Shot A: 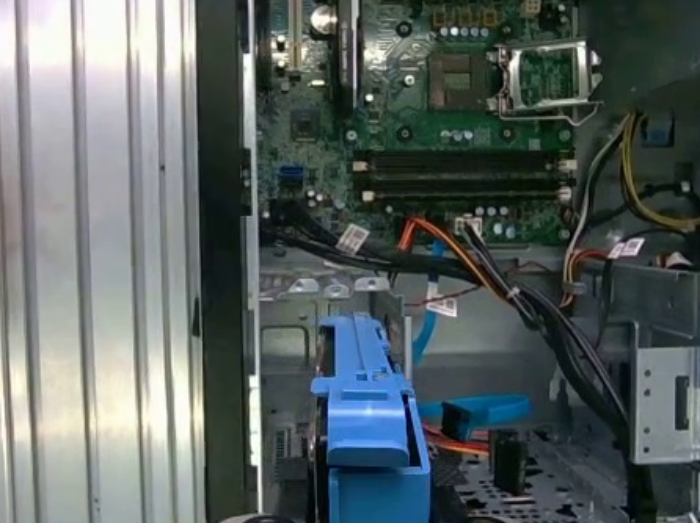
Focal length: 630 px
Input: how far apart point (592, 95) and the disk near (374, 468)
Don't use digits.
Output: fifteen inches
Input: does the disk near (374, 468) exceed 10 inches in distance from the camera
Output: no
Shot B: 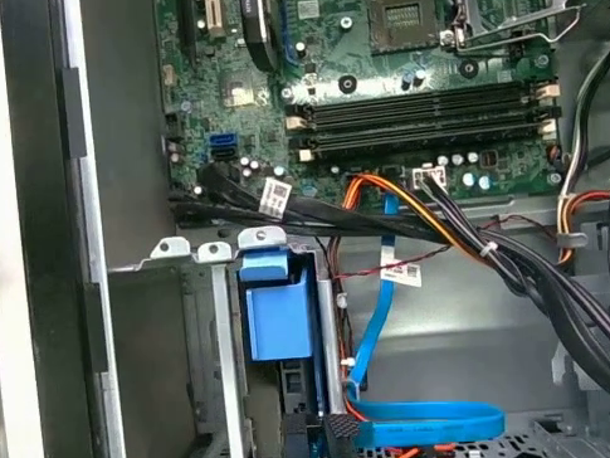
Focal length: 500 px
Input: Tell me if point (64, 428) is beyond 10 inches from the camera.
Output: no
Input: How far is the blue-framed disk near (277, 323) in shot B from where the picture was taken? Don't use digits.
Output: seven inches
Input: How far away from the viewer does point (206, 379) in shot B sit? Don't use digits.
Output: thirteen inches
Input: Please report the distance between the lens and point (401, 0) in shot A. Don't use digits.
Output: seventeen inches
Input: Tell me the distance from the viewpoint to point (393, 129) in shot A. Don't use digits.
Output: eighteen inches
